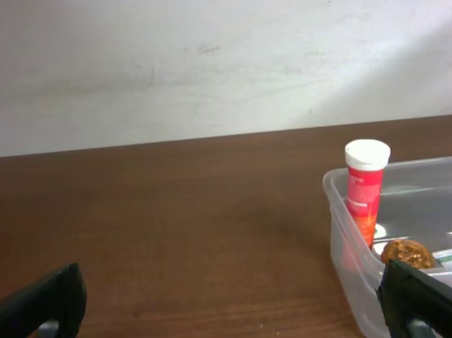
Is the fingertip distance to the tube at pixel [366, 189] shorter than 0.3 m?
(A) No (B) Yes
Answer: B
